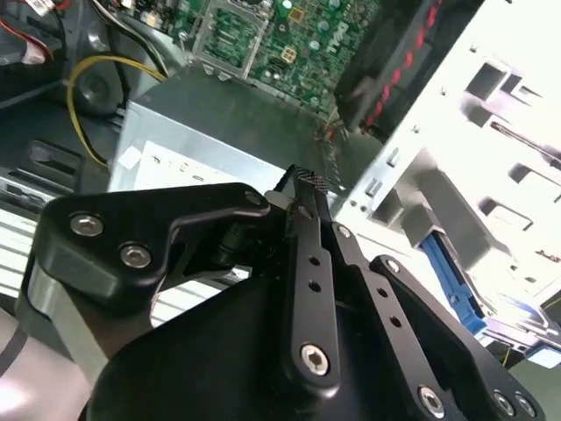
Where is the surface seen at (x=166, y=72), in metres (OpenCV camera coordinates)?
(-0.103, -0.124, 0.315)

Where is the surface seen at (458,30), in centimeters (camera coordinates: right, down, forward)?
(8.4, -8.4, 16.2)

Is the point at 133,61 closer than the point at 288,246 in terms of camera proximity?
No

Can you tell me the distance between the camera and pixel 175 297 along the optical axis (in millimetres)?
511

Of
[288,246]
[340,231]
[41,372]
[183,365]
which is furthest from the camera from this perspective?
[41,372]

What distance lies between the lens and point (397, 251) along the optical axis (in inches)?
17.57

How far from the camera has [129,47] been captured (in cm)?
31.9

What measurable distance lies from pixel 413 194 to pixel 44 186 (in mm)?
347

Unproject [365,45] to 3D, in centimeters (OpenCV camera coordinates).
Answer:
(6.2, -11.6, 24.4)

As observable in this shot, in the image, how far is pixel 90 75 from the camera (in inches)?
13.21

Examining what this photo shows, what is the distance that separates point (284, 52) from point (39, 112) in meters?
0.221

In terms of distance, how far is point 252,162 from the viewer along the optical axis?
0.705ft

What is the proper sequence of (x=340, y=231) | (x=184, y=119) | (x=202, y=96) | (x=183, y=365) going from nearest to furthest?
1. (x=183, y=365)
2. (x=340, y=231)
3. (x=184, y=119)
4. (x=202, y=96)

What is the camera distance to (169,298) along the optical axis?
51.2cm

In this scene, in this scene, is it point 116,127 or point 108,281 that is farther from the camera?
point 116,127

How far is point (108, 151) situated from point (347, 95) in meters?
0.216

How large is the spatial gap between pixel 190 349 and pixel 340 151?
9.31 inches

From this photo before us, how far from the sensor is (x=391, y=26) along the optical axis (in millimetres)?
206

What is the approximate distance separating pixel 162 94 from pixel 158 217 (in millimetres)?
165

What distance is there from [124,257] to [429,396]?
0.216ft

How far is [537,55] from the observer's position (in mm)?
316

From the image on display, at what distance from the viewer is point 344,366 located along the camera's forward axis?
7.3cm

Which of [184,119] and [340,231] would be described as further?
[184,119]
